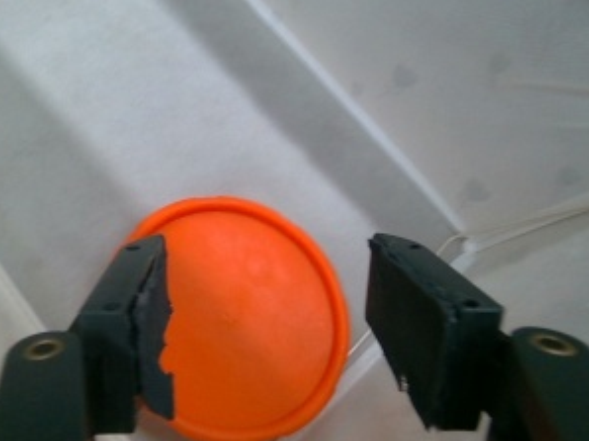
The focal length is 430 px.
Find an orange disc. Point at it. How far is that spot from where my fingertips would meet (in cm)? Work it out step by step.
Where the fingertips would meet: at (266, 260), depth ≈ 11.2 cm
Orange disc: at (257, 333), depth ≈ 25.3 cm
Ahead = object depth - fingertip depth = 25.3 - 11.2 = 14.1 cm
Right of the fingertips ≈ 0.6 cm
Down from the fingertips ≈ 5.1 cm
Distance = √(ahead² + right² + down²) = √(14.1² + 0.6² + 5.1²) = 15.0 cm
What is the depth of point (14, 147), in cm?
28.2
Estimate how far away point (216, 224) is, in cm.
26.5
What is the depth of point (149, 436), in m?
0.25
